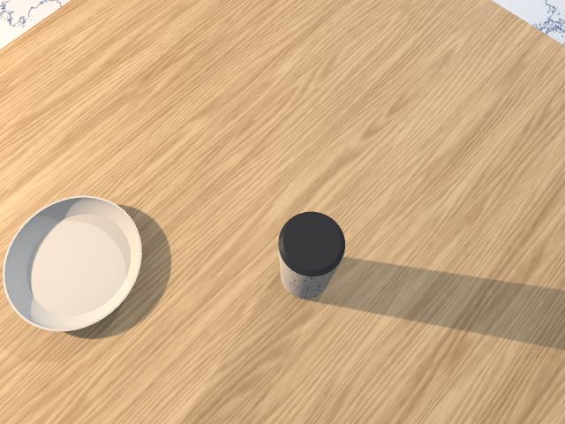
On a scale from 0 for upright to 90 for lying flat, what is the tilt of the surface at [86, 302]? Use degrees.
Roughly 90°
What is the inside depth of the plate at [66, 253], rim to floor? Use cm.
Roughly 1.4 cm
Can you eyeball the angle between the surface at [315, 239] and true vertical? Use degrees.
Roughly 90°
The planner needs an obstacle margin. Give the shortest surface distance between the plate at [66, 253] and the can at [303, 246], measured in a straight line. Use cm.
Roughly 14.8 cm
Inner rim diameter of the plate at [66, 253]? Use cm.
Roughly 14.2 cm
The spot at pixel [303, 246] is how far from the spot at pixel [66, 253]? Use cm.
Roughly 28.9 cm
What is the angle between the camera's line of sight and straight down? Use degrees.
Roughly 20°
